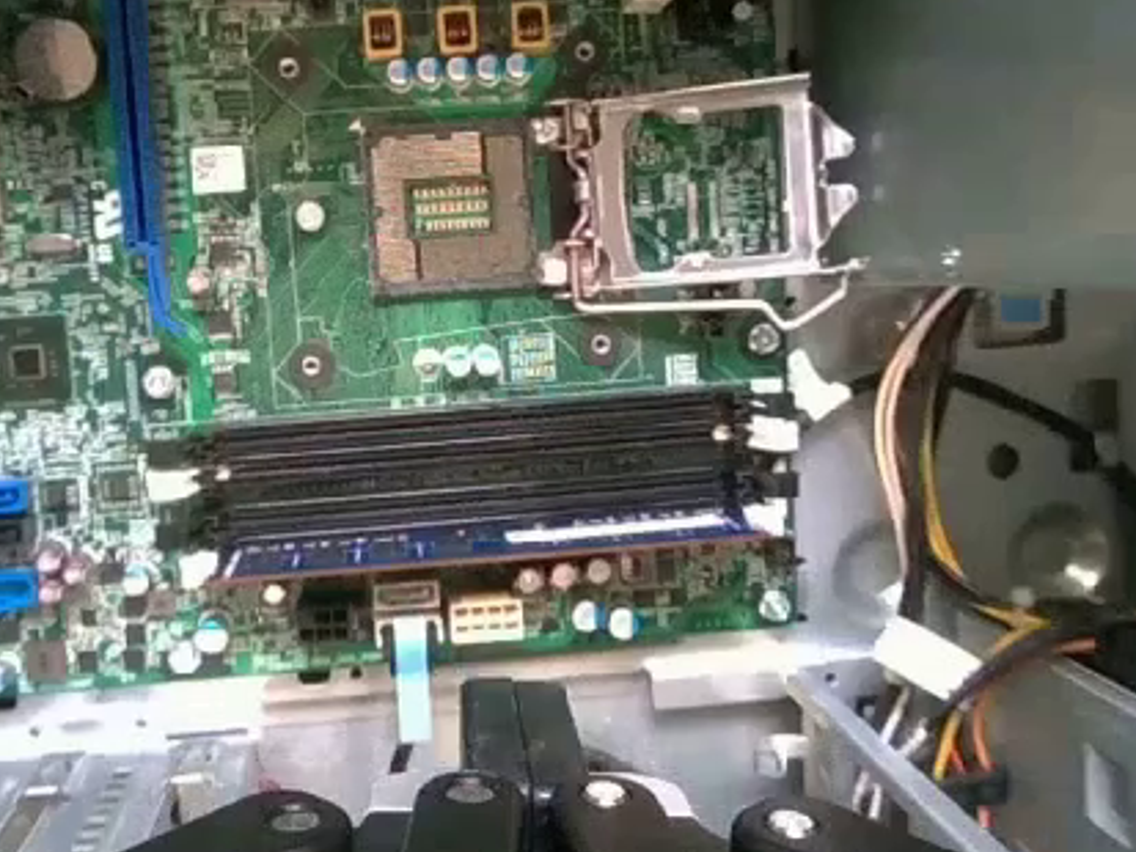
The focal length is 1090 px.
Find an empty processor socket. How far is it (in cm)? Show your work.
Location: (449, 213)
Edges: (446, 129), (455, 291)
Size in the image = sqrt((455 - 446)^2 + (291 - 129)^2) = 162 px
Real size ≈ 4.1 cm
Distance from the camera = focal length * real size / size in the image = 1090 * 4.1 / 162 = 27.6 cm
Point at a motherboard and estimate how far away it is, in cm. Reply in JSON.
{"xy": [356, 119], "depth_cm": 27.2}
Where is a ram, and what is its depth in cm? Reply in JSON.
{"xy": [490, 534], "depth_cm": 26.9}
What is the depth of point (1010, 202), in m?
0.196
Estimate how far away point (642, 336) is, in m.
0.282
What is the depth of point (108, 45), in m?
0.258
